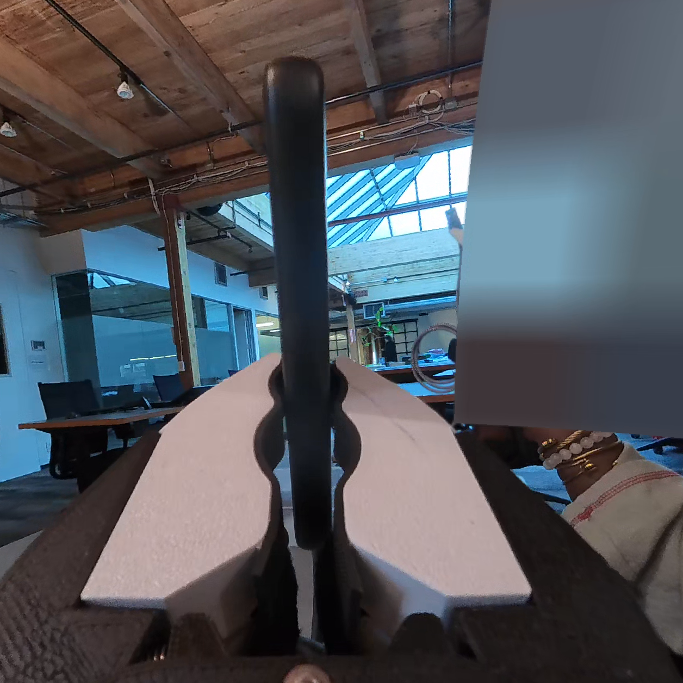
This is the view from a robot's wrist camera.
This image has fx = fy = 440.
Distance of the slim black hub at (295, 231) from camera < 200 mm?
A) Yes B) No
A)

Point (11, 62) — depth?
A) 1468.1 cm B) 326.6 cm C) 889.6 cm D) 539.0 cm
B)

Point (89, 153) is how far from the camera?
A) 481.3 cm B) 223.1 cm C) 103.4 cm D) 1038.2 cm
A)

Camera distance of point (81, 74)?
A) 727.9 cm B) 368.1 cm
B)

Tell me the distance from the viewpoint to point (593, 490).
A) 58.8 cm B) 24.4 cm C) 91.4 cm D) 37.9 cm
D)

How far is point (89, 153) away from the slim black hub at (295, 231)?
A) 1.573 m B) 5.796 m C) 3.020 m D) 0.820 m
B)

